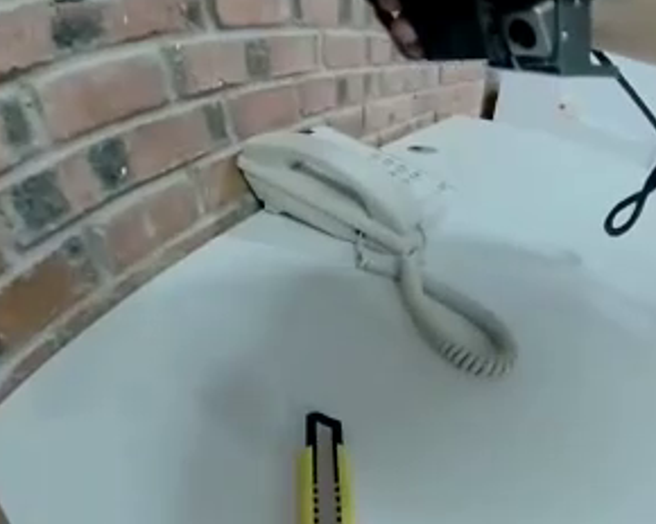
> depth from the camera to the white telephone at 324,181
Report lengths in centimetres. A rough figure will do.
34 centimeters from the camera.
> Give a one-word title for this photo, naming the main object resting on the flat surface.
Telephone
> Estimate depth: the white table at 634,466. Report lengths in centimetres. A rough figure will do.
Estimated at 14 centimeters.
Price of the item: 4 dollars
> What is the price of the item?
The item costs 4 dollars.
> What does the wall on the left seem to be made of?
It seems to be made of bricks with mortar between them.
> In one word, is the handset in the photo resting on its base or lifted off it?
Resting
